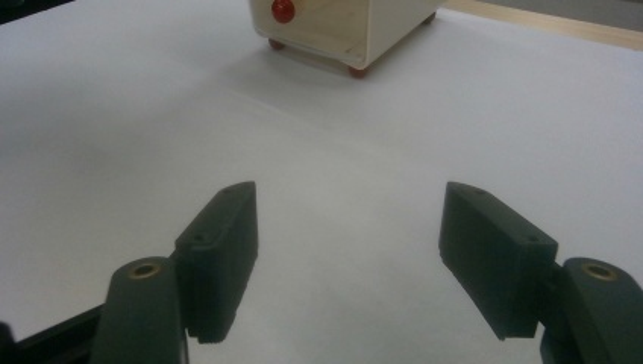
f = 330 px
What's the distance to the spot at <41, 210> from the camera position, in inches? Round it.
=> 8 inches
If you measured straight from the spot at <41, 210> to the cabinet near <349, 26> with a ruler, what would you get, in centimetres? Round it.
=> 24 centimetres
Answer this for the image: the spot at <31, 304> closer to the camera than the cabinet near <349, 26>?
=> yes
